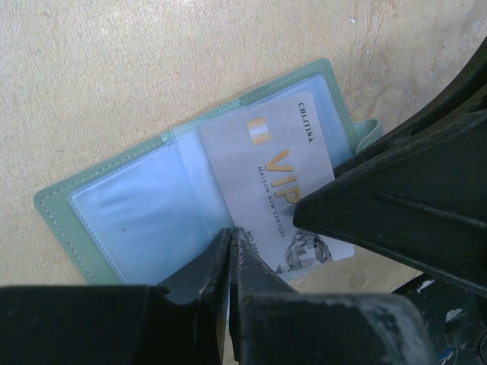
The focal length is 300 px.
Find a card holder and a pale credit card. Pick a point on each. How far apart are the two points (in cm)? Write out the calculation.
Card holder: at (132, 217), depth: about 13.7 cm
Pale credit card: at (266, 148), depth: about 14.6 cm
Gap in the image plane: about 7.1 cm
Depth gap = 14.6 - 13.7 = 0.9 cm
Distance = sqrt(gap in the image plane^2 + depth gap^2) = sqrt(7.1^2 + 0.9^2) = 7.2 cm
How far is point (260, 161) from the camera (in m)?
0.146
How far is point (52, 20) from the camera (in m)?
0.120
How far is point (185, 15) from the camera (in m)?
0.138
